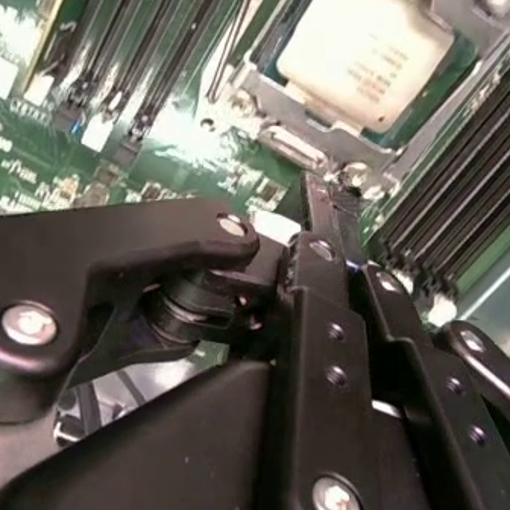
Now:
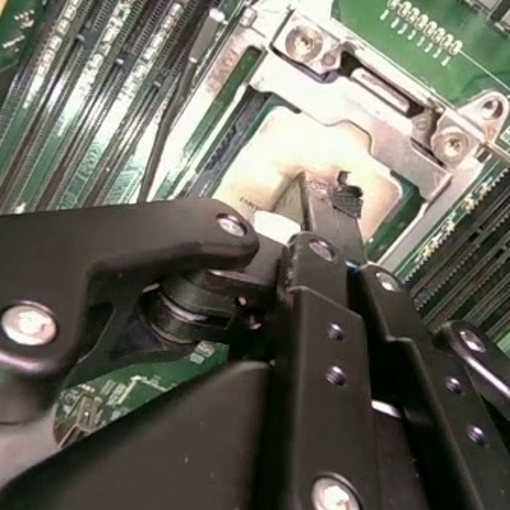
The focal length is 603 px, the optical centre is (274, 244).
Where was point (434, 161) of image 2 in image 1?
[484, 13]
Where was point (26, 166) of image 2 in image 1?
[123, 24]
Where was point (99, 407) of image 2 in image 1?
hidden
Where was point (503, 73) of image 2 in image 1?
out of view
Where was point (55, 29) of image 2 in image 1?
out of view
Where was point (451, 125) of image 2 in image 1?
out of view
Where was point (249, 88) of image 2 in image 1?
out of view
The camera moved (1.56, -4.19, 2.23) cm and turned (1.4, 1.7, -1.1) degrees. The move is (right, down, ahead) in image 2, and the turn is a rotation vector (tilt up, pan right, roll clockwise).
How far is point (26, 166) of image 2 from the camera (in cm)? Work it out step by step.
Match in image 1: (123, 24)
Lens distortion: small
With the camera's turn undone = (123, 24) rotated by (-1.4, -1.7, 1.1) degrees = (109, 36)
Disparity in y = 36 - 166 = -130 px
Pixels from centre = 36 - 244 = -208 px
Depth = (focal length · move down - pixels from centre · move ahead) / disparity = (603 · (-4.19) - (-208) · 2.23) / (-130) = (-2526.57 - (-463.84)) / (-130) = -2062.73 / (-130) = 15.9 cm
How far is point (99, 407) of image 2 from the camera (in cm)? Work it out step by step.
Match in image 1: hidden, so can't triangulate
Estimated depth ≈ 20.6 cm
